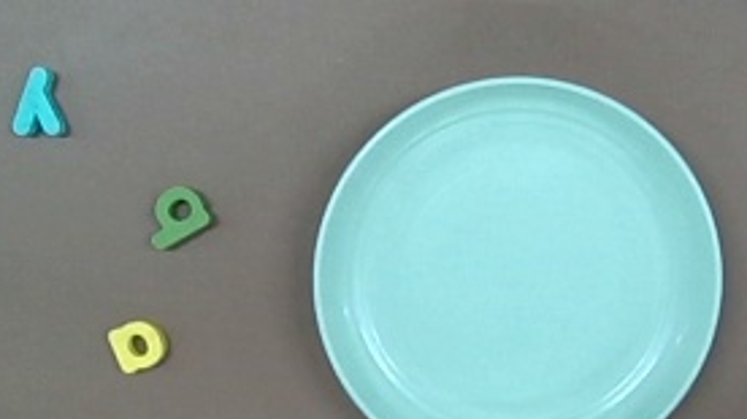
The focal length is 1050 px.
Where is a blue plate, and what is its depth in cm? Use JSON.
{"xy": [518, 250], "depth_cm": 52.7}
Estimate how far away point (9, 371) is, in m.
0.546
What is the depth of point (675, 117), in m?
0.520
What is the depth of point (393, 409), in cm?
53.4
